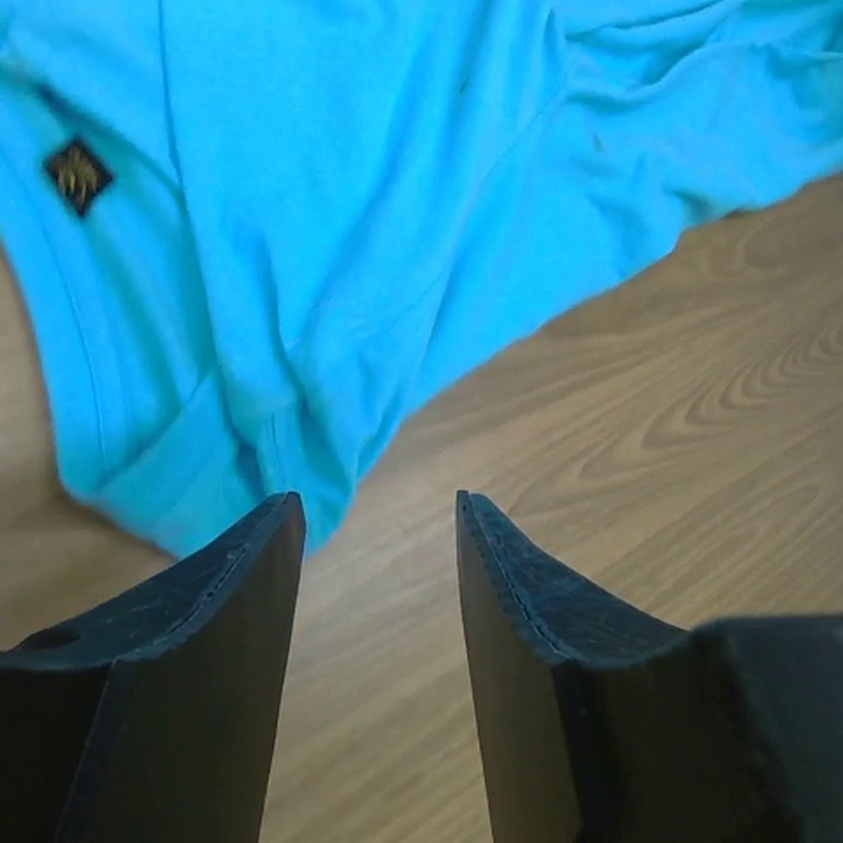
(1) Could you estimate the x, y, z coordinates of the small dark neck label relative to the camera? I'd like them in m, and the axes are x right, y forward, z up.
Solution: -0.096, 0.199, 0.075
